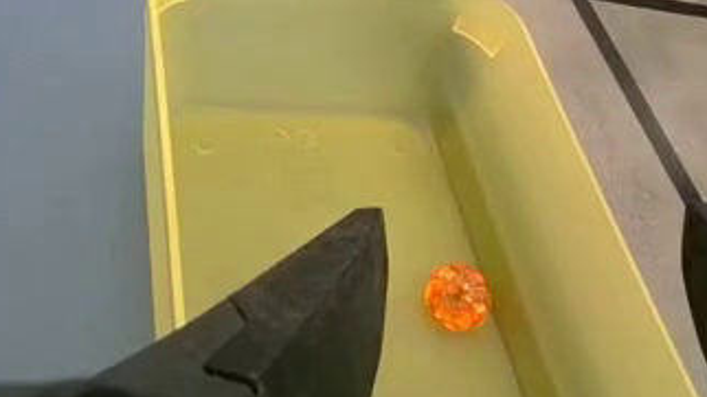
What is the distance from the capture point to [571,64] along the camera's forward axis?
1.801 meters

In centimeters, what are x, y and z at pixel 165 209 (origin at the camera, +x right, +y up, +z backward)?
(-3.9, -0.2, -16.2)

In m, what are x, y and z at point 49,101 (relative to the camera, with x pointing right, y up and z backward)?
(-0.098, 0.032, -0.249)

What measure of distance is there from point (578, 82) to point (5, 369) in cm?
174.2

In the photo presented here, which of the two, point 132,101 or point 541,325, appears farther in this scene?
point 132,101

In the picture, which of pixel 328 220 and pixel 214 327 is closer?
pixel 214 327

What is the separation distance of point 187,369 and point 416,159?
0.225 meters

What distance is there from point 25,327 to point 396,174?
0.132m

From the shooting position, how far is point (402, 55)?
270 mm

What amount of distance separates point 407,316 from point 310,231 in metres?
0.044

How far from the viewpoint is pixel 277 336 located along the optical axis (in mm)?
70

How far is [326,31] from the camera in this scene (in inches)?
9.91

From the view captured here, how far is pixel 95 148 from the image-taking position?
0.806 ft

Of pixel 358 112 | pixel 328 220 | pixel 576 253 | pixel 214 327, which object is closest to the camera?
pixel 214 327

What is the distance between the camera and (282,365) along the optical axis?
0.224 feet

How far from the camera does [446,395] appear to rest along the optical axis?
0.234m

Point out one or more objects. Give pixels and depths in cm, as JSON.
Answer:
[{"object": "yellow tray", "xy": [565, 308], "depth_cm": 22.7}]

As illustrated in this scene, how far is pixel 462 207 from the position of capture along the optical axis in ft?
0.907
